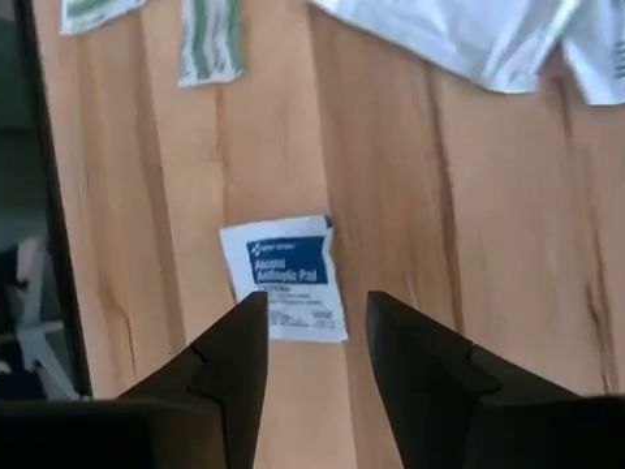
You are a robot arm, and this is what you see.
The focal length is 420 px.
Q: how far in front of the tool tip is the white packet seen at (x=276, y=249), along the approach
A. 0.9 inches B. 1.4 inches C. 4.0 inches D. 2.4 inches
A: D.
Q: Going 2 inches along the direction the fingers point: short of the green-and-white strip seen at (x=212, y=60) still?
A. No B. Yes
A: B.
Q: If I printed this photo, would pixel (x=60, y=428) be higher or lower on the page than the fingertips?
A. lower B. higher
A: A.
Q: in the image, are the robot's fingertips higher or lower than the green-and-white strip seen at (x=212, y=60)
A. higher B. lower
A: B.
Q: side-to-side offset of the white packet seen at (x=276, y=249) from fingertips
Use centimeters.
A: 1.3 centimeters left
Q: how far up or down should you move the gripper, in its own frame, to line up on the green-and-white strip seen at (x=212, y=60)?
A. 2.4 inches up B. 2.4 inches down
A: A.
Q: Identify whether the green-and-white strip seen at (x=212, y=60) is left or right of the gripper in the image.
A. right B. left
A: B.
